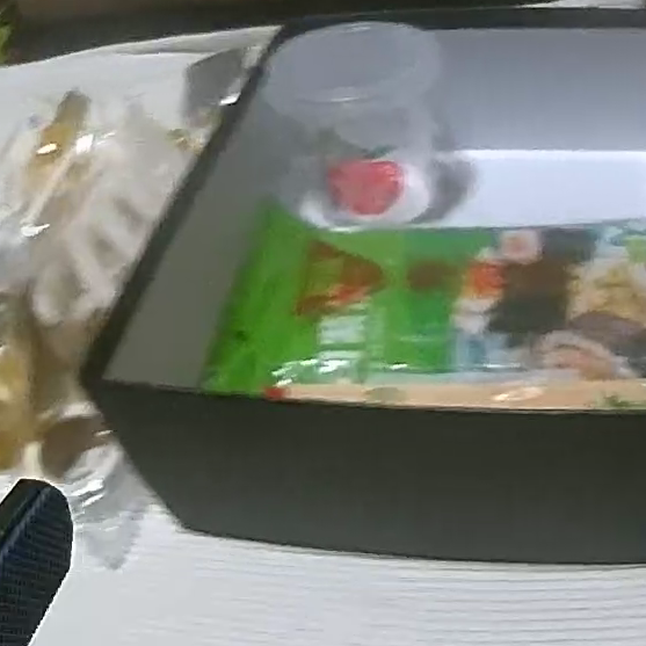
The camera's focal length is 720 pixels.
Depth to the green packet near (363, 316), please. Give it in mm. 420 mm.
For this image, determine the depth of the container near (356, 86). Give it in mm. 450 mm.
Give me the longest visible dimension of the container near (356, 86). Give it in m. 0.138 m.
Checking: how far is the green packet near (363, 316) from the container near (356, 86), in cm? 14.8 cm.
